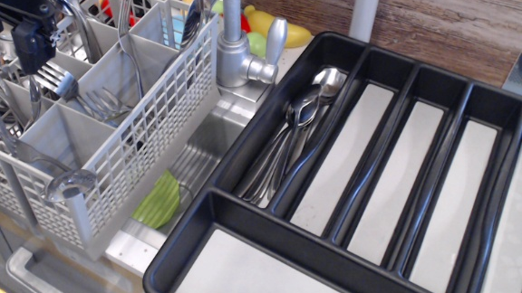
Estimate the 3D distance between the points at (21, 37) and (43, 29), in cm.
1.5
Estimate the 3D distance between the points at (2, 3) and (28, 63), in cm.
4.8
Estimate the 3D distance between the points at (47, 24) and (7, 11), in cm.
3.7
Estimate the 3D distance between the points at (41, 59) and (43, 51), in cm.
0.6
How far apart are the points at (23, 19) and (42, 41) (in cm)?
1.8
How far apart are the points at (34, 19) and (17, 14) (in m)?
0.020
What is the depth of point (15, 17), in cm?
36.9
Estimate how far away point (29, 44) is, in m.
0.365
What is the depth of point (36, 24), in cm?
36.2
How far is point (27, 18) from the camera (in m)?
0.359
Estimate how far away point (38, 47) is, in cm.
37.5
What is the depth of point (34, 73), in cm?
39.3
